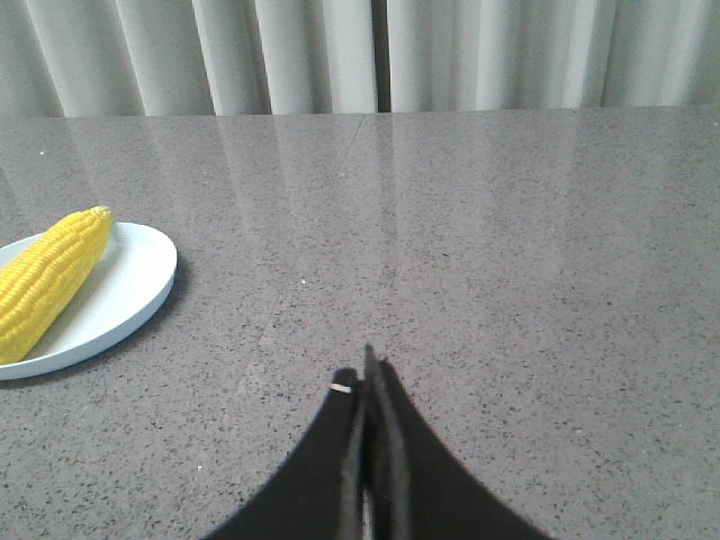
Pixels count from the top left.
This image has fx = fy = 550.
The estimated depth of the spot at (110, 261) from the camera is 0.476 m.
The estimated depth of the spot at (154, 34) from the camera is 0.769 m.
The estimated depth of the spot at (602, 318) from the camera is 0.373 m.
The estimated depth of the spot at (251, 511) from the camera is 0.067 m.
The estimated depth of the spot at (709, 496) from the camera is 0.263 m.
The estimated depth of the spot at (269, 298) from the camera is 0.419 m.
